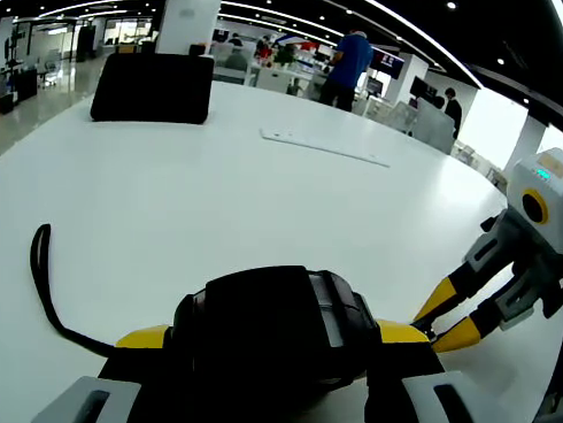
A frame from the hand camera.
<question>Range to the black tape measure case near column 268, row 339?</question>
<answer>6.3 cm.</answer>
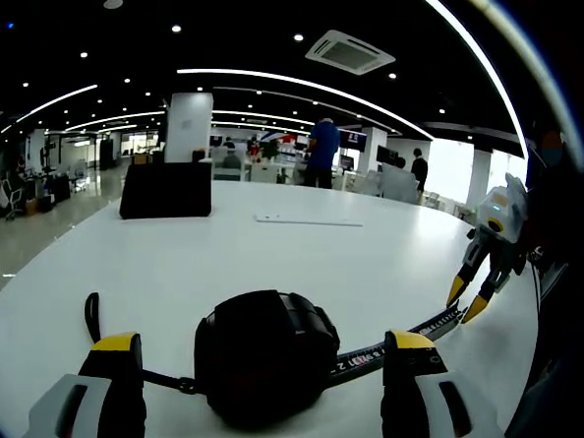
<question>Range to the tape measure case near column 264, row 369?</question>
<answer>7.7 cm.</answer>
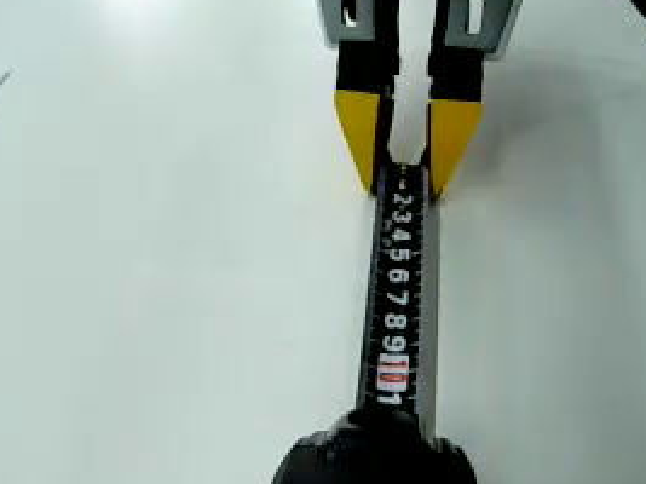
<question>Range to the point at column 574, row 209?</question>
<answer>22.5 cm.</answer>
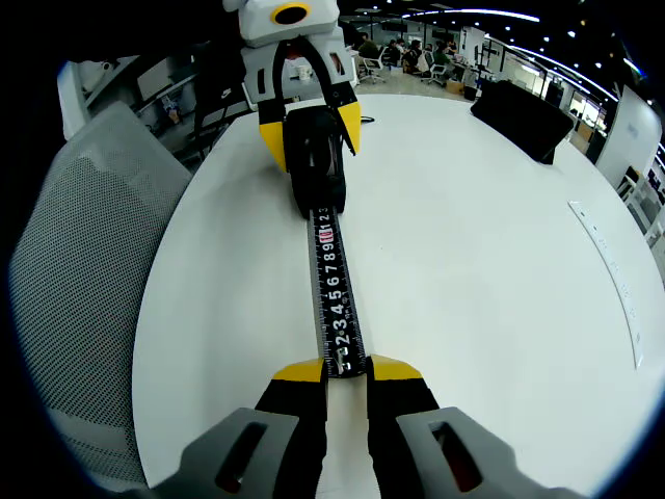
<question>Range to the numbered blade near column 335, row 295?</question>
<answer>14.1 cm.</answer>
